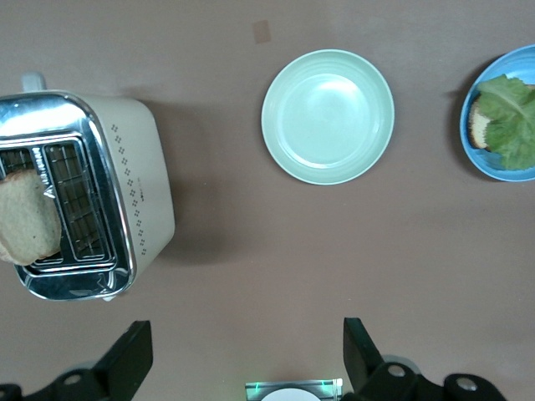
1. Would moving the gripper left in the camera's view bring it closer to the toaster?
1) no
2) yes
2)
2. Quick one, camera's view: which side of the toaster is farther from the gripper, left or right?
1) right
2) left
2)
